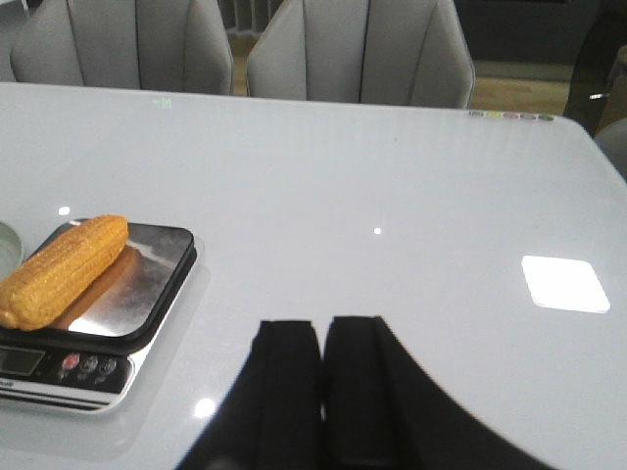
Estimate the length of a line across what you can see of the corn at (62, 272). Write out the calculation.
True size ≈ 4.7 cm
Endpoints: (44, 248), (79, 294)
Apparent size = sqrt((79 - 44)^2 + (294 - 248)^2) = 58 px
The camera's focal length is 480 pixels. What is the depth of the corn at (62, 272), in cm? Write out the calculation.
Depth = focal length * true size / apparent size = 480 * 4.7 / 58 = 38.9 cm
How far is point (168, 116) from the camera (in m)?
0.803
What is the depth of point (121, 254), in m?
0.443
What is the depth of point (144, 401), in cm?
36.2
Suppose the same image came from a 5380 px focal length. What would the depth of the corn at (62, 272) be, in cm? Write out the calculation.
Depth = focal length * true size / apparent size = 5380 * 4.7 / 58 = 436.0 cm
